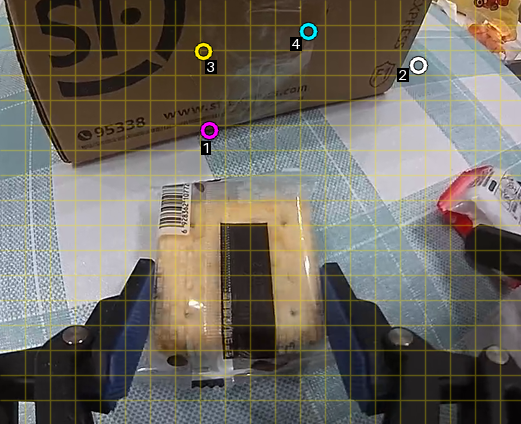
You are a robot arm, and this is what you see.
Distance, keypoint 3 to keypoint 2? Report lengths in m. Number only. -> 0.243
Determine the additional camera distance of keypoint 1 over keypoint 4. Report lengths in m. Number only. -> 0.037
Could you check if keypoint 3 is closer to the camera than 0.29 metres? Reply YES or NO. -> YES.
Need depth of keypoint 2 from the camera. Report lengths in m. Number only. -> 0.293
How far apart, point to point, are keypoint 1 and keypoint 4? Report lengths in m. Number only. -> 0.082
